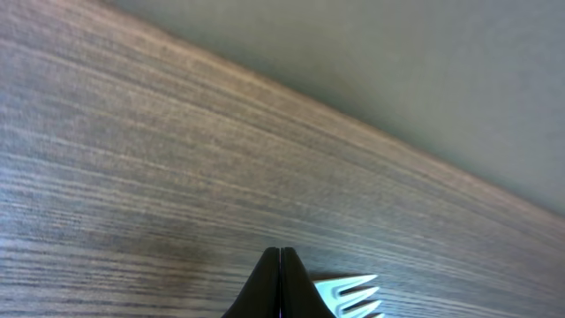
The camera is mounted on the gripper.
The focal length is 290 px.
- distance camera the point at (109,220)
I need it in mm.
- It's about 100 millimeters away.
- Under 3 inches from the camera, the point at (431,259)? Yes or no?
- No.
